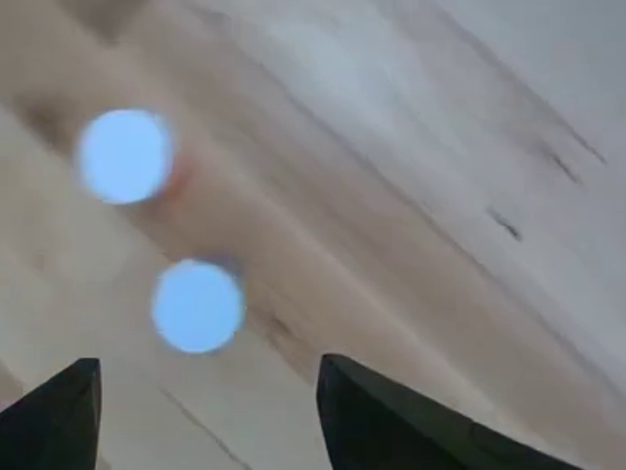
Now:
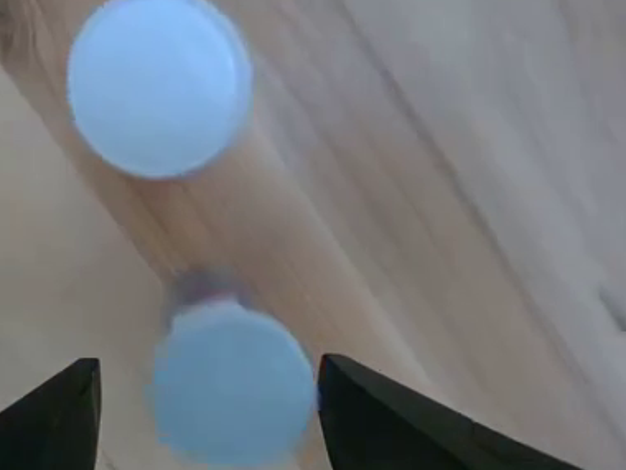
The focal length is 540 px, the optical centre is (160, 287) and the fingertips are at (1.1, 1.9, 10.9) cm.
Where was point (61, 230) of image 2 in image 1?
[110, 248]
